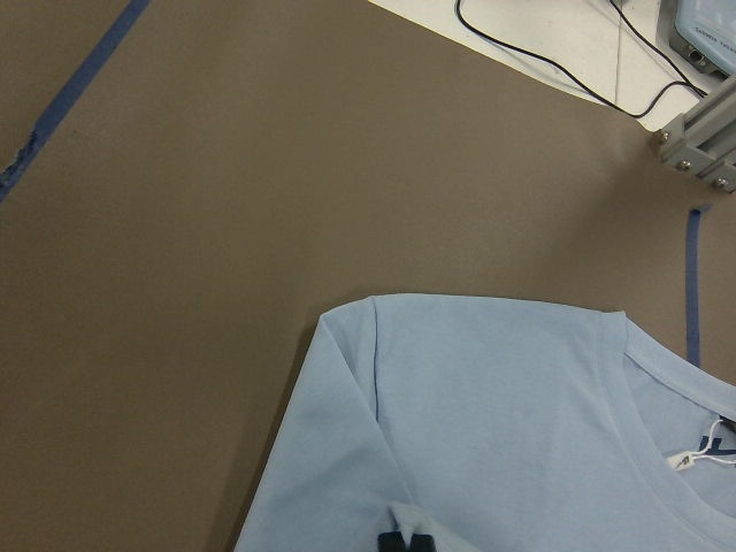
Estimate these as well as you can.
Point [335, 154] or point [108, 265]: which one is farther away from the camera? Point [335, 154]
